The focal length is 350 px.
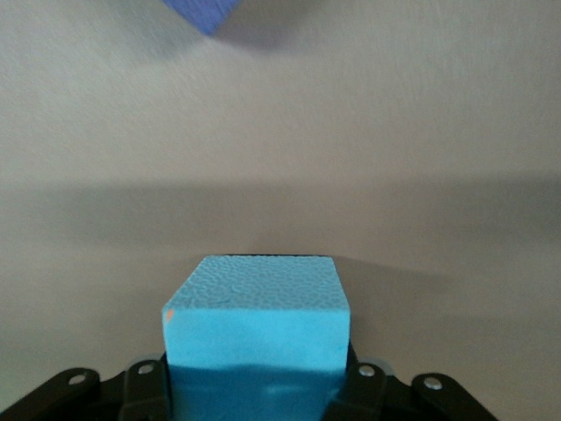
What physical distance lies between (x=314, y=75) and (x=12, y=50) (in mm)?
137

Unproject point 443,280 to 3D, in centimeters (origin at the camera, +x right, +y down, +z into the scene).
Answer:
(7.4, 3.2, 15.8)

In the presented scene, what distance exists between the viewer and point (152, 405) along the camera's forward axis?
0.09 m

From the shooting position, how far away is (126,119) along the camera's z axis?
0.16 metres

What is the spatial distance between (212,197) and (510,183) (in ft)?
0.42

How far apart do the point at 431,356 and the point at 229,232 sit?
0.375ft

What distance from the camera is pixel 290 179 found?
0.514ft

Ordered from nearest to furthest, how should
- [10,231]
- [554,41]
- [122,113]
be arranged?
[554,41] < [122,113] < [10,231]

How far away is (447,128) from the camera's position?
0.470 feet

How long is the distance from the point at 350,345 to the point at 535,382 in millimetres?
104

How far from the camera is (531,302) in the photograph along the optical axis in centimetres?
15.5

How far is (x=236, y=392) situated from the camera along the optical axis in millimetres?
113

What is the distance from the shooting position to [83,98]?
162 mm

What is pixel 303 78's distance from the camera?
14.6cm

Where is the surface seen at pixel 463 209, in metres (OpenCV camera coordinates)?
(0.079, -0.001, 0.150)

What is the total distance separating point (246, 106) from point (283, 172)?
0.03 meters

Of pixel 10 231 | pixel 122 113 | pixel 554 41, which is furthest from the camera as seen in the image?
pixel 10 231

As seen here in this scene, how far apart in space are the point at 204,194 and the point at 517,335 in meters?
0.16

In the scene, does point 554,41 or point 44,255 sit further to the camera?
point 44,255

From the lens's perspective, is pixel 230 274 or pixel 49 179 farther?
pixel 49 179

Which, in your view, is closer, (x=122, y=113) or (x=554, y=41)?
(x=554, y=41)

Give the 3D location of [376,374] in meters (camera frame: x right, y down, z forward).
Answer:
(0.031, 0.053, 0.112)

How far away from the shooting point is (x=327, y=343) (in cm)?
10.8
